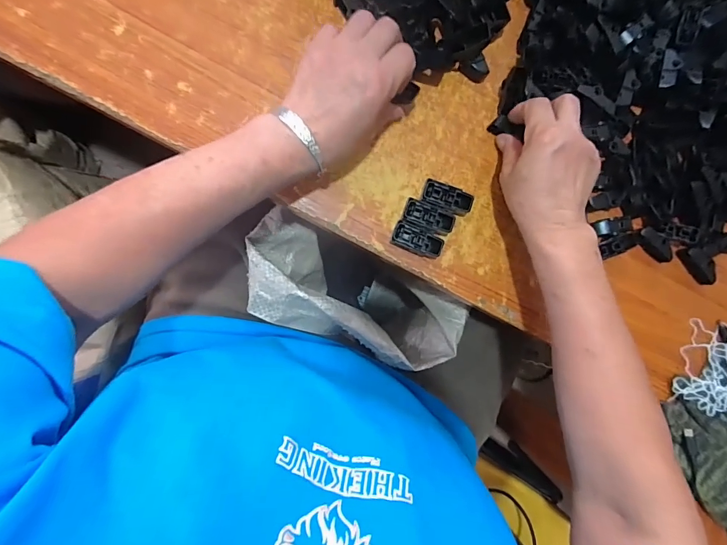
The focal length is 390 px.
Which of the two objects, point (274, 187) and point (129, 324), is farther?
point (129, 324)

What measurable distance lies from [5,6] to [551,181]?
0.499m

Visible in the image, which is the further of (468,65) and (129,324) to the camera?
(129,324)

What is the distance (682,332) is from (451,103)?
0.358m

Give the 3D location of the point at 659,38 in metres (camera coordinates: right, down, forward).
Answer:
(0.305, -0.242, 0.375)

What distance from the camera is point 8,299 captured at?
0.726 ft

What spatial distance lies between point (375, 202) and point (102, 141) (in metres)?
0.848

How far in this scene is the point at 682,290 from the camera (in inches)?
16.41

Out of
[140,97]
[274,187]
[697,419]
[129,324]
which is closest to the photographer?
[274,187]

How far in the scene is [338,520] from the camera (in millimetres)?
236

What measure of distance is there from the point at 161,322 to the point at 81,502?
28.5 centimetres

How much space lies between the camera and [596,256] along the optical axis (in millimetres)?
312

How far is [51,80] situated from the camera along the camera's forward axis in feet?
1.149

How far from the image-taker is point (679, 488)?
0.890ft

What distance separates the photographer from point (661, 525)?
0.254 m

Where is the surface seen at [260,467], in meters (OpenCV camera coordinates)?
(-0.059, 0.112, 0.236)

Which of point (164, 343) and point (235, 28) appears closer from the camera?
point (235, 28)

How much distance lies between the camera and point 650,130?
0.385 metres

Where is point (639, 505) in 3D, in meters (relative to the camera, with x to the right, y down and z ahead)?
(0.189, 0.158, 0.265)

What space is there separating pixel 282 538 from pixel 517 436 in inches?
24.44

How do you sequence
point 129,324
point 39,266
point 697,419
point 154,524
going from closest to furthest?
point 154,524 < point 39,266 < point 697,419 < point 129,324

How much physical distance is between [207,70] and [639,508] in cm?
49.1

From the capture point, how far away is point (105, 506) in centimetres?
17.4
